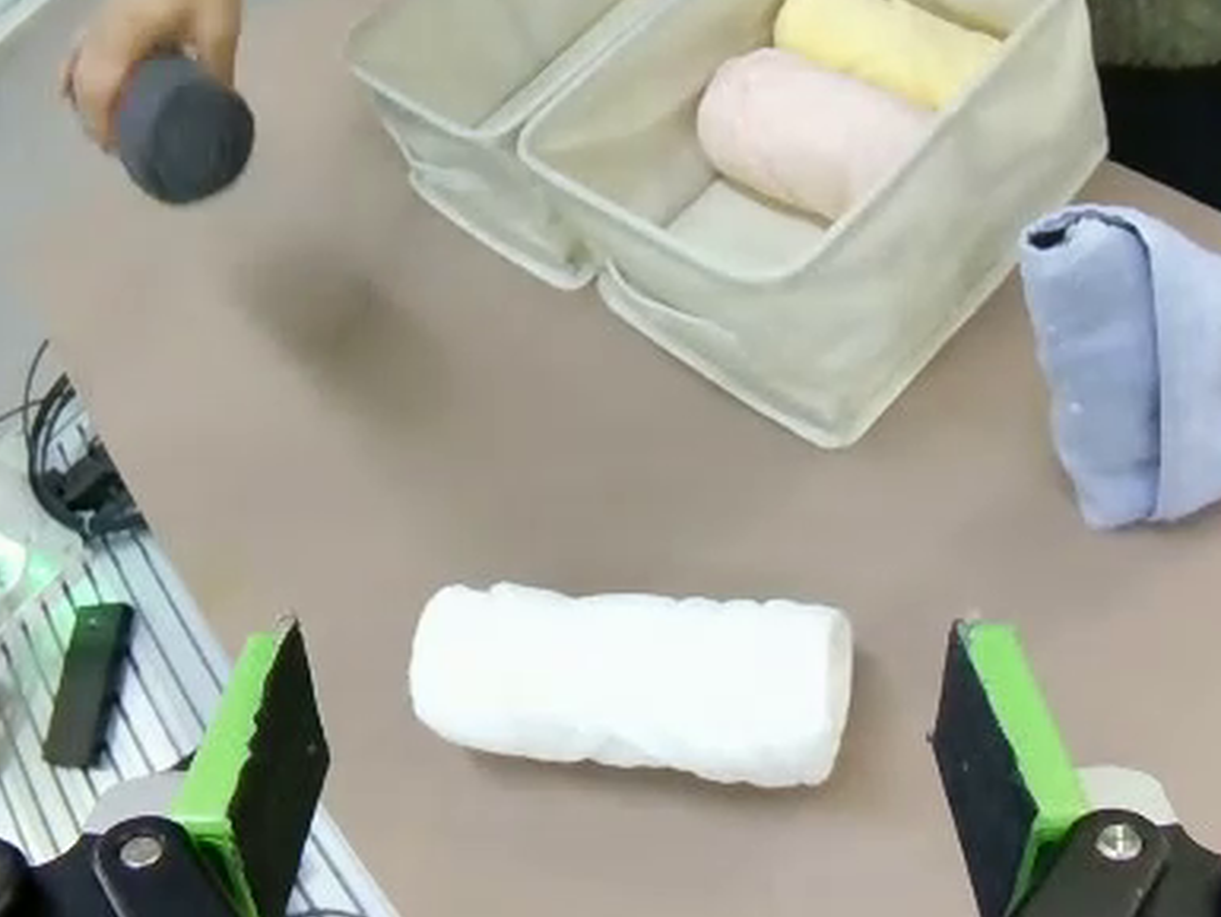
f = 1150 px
### Please work out how wide the white roll at (724, 693) is.
3.2 inches or so.

### Given the white roll at (724, 693) and the yellow roll at (851, 30), return the one closer to the camera.
That would be the white roll.

### please estimate depth for the light blue towel at (1197, 369)
Roughly 17.5 inches.

